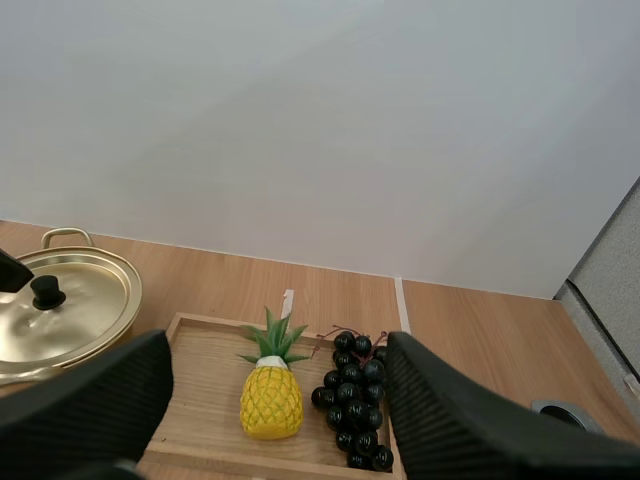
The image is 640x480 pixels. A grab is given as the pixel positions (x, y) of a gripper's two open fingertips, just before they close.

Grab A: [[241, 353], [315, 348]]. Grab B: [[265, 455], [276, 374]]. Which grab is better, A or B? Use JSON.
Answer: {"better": "A", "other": "finger_hits_object"}

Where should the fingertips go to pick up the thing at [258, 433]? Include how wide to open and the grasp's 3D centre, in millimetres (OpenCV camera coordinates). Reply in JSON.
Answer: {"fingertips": [[235, 377], [306, 380]], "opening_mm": 72, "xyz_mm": [-52, 137, 391]}

